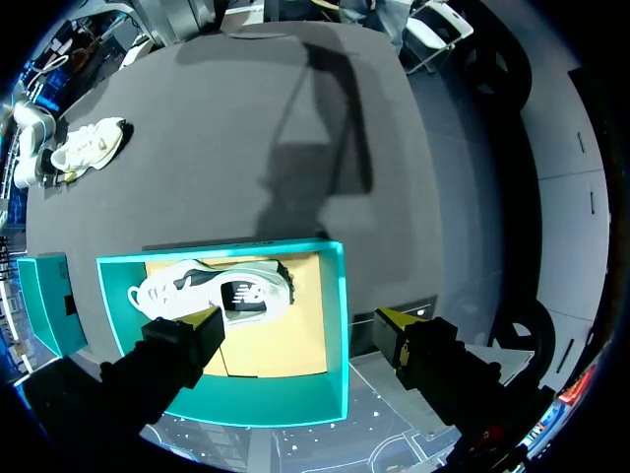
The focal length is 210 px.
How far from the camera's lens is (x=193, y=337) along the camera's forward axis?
2.82 inches

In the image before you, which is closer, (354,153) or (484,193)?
(354,153)

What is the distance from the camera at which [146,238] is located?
335mm

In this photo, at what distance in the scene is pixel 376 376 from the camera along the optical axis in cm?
28.2

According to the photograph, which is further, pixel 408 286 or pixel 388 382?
pixel 408 286

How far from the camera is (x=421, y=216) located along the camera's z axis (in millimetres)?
397

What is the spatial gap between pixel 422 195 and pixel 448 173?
127.9 cm

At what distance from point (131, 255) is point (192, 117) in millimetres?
307

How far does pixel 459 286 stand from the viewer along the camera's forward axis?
4.303ft

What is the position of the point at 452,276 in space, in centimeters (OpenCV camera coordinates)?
(110.8, 31.2, 130.3)

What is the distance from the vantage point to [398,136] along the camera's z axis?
38.8cm

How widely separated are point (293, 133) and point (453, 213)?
4.804 ft

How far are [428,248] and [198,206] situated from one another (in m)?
0.477

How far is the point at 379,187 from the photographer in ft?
1.261

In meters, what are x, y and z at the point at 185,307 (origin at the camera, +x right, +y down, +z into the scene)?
(-0.182, 0.107, 0.258)

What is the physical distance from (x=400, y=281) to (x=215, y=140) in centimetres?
46.7

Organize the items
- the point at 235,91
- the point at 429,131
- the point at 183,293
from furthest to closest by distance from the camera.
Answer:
the point at 429,131
the point at 235,91
the point at 183,293

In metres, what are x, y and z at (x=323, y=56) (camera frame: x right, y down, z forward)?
(0.037, -0.434, 0.366)

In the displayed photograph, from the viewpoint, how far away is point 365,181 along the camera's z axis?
381mm

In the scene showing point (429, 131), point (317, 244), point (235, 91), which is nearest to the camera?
point (317, 244)

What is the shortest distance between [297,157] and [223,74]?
0.938 ft

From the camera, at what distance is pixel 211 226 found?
35.2 centimetres
